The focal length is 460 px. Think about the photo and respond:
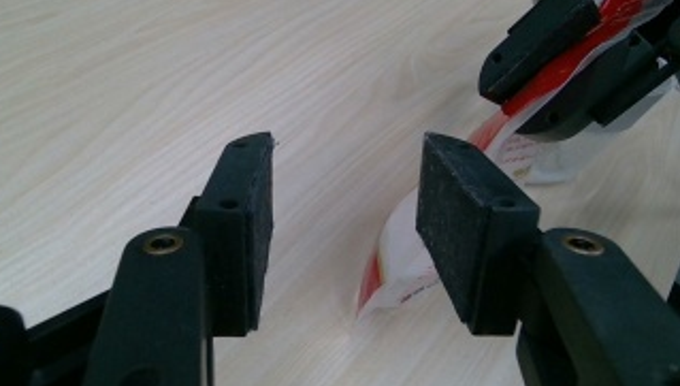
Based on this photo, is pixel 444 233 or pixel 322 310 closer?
pixel 444 233

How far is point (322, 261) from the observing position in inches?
11.49

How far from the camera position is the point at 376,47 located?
0.422 metres

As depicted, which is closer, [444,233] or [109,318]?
[109,318]

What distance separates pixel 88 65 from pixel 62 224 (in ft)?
0.451

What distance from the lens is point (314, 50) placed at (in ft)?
1.316

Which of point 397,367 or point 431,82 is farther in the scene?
point 431,82

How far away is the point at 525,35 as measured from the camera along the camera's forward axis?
149 mm

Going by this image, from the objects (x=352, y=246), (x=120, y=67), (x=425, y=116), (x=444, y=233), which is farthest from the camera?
(x=425, y=116)

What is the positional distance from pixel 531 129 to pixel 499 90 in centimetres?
1.7

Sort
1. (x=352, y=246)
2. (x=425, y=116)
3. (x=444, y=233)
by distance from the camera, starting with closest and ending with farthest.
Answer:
1. (x=444, y=233)
2. (x=352, y=246)
3. (x=425, y=116)

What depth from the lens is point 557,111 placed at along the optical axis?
0.469ft

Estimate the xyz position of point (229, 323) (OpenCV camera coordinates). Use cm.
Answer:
(-2.1, 2.4, 8.6)

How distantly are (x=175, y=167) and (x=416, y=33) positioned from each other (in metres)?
0.272

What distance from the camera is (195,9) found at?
1.301ft

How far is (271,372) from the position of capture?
0.249 metres

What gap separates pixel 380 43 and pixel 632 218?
0.253m

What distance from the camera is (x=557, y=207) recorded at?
36.0cm

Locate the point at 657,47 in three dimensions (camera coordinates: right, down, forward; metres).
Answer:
(0.087, -0.040, 0.128)

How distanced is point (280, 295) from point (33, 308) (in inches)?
5.20

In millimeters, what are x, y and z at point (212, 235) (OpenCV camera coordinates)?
(-22, 7, 80)

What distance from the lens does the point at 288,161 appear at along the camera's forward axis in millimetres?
329

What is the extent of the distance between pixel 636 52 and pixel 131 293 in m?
0.141
